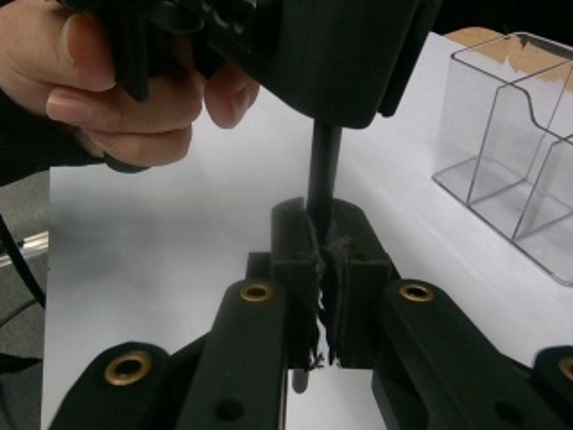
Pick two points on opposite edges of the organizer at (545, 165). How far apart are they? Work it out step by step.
True span ≈ 13.2 cm
Edge pixels: (534, 261), (567, 46)
Span in the image = √((567 − 534)² + (261 − 46)²) = 218 px
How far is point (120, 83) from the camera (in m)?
0.125
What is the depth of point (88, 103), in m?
0.138
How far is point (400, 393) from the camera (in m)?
0.070
